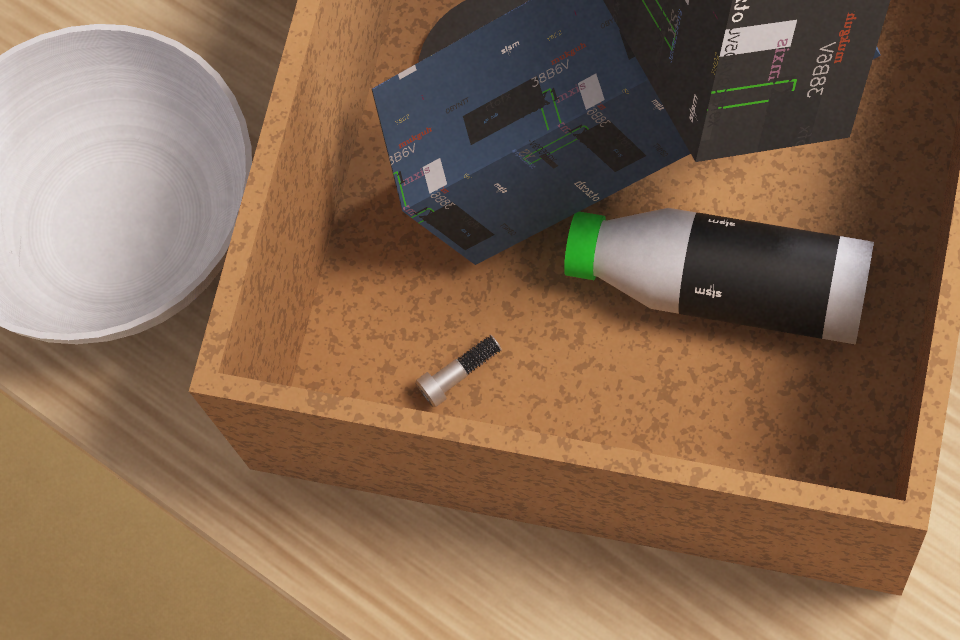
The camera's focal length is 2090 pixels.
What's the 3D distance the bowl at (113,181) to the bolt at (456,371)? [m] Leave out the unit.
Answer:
0.201
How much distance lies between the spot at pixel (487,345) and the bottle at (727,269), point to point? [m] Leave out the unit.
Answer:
0.117
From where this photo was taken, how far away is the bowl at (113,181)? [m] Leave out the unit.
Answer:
1.018
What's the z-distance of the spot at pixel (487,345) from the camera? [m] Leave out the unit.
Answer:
0.958
